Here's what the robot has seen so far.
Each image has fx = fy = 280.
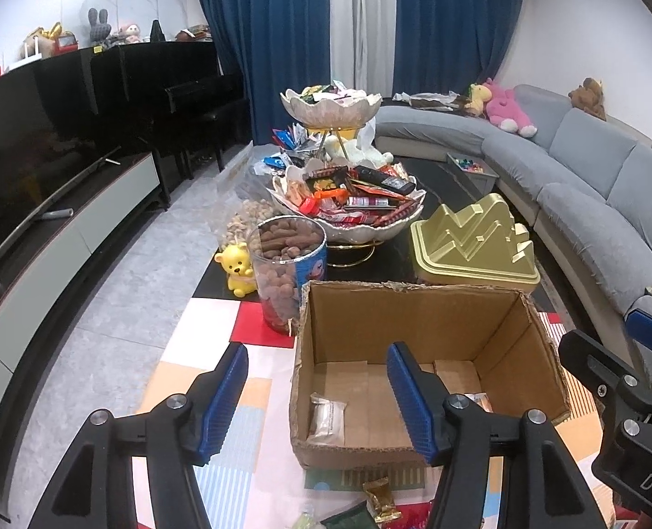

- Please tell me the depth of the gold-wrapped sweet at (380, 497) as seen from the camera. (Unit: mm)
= 218
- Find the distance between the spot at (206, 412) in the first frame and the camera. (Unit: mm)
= 69
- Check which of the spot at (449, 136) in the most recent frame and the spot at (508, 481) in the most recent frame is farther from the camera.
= spot at (449, 136) in the most recent frame
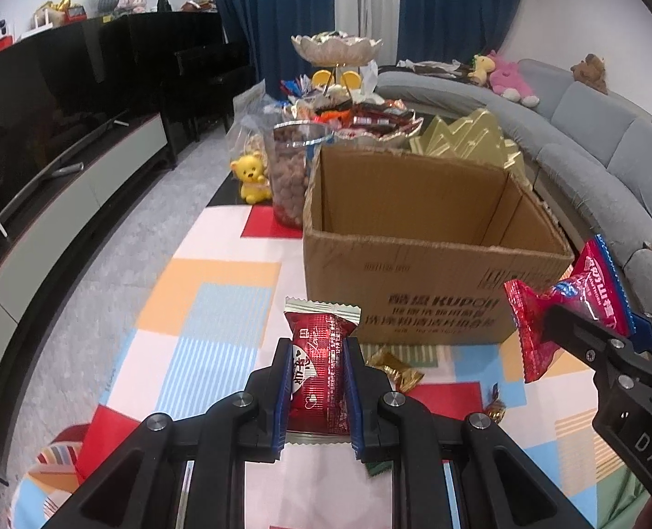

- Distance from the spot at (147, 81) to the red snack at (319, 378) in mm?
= 1853
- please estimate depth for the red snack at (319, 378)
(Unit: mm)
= 103
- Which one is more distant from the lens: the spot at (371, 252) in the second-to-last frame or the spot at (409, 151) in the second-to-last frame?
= spot at (409, 151) in the second-to-last frame
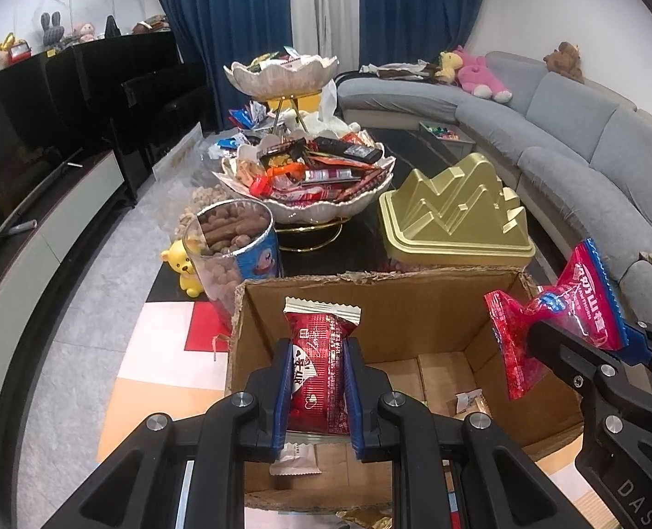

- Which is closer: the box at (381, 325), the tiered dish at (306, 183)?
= box
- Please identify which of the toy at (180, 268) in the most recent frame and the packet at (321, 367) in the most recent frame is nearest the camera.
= packet
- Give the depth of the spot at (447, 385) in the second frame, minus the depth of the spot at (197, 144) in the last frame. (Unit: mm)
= -197
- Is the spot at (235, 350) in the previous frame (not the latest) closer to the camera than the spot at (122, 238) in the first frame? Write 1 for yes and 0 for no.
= 1
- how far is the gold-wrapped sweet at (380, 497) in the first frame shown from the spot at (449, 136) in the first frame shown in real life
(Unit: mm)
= 1884
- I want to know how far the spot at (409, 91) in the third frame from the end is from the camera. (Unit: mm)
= 2117
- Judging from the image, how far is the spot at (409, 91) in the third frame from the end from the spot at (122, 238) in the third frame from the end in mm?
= 2480
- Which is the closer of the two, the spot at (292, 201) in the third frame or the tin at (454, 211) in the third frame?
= tin at (454, 211) in the third frame
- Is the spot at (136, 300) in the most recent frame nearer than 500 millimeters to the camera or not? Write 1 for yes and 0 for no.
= 0
